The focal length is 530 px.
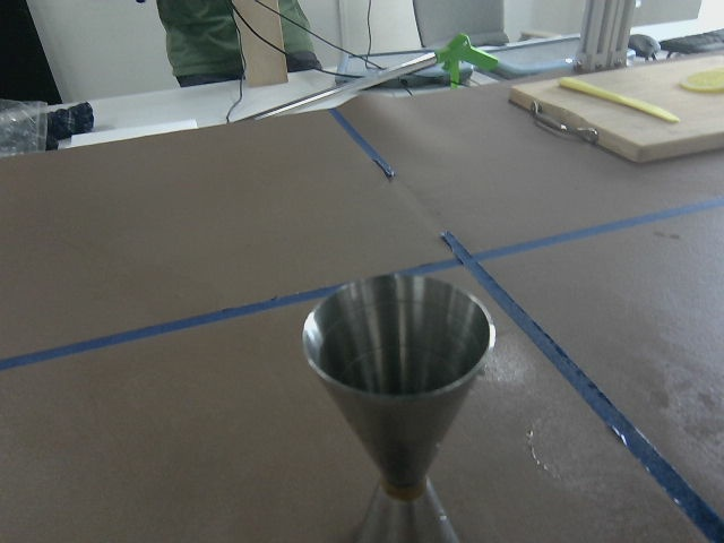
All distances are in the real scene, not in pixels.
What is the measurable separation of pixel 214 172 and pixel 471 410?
0.40 meters

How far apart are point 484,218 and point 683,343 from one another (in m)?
0.18

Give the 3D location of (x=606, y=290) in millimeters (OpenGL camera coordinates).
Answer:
(164, -11, -354)

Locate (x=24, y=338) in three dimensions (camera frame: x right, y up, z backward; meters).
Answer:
(-0.229, -0.043, -0.355)

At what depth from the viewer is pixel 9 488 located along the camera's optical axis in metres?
0.26

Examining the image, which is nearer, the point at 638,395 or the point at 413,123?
the point at 638,395

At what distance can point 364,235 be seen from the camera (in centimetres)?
43.5

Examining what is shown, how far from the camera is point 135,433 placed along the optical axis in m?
0.28

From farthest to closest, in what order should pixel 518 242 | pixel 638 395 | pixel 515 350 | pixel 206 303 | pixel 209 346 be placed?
pixel 518 242, pixel 206 303, pixel 209 346, pixel 515 350, pixel 638 395

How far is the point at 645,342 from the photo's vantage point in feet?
1.02

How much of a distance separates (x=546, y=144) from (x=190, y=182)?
1.246 feet

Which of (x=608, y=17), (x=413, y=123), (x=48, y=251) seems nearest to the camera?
(x=48, y=251)

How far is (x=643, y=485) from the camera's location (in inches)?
9.38

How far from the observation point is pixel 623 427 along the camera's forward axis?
0.870 feet

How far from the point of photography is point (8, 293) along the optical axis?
401 millimetres

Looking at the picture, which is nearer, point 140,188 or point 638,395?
point 638,395

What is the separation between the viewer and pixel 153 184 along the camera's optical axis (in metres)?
0.55

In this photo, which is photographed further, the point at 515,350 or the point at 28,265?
the point at 28,265

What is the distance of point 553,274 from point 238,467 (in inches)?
9.71

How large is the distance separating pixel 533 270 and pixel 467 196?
0.13 metres

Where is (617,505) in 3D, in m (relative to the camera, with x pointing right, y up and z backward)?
(0.112, -0.102, -0.232)

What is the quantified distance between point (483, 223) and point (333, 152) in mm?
221

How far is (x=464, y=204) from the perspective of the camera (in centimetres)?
46.9
